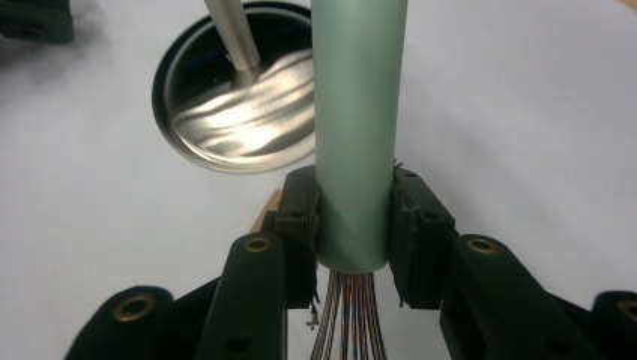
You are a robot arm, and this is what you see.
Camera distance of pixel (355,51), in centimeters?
7.7 centimeters
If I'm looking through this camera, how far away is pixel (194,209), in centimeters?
20.4 centimeters
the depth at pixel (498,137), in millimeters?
208 millimeters
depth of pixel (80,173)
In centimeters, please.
21.9 centimeters
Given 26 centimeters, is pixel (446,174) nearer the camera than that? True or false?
true
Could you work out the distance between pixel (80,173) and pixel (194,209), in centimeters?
8.7 centimeters
